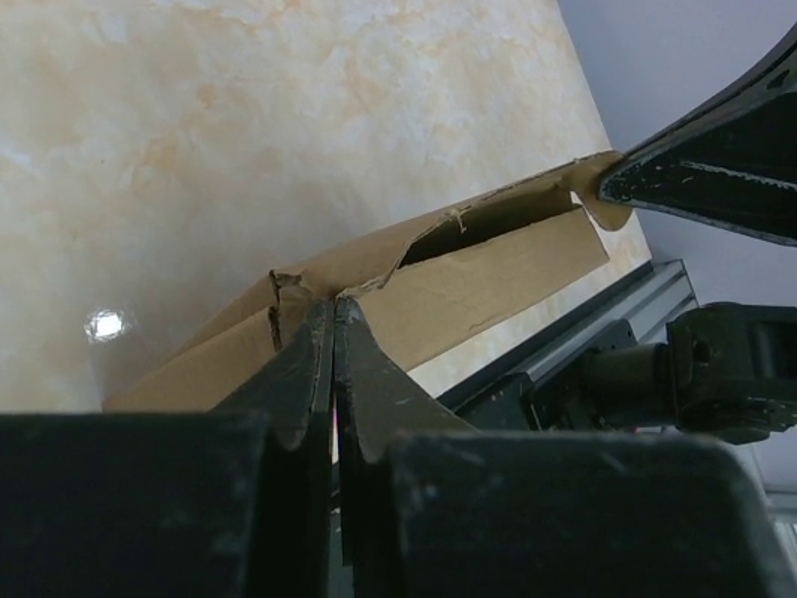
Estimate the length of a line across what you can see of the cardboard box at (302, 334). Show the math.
Physical size: about 24.8 cm
Edges: (105, 409), (629, 210)
Apparent size = sqrt((629 - 105)^2 + (409 - 210)^2) = 561 px
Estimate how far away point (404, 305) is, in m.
0.179
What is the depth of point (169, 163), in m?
0.292
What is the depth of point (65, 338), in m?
0.239
